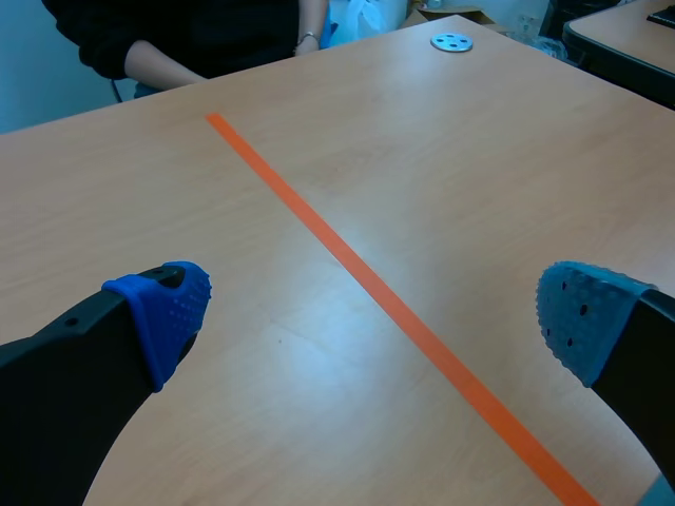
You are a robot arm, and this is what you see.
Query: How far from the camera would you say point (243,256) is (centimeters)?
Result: approx. 39.8 cm
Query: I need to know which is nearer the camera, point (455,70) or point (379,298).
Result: point (379,298)
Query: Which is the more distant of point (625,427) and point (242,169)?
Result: point (242,169)
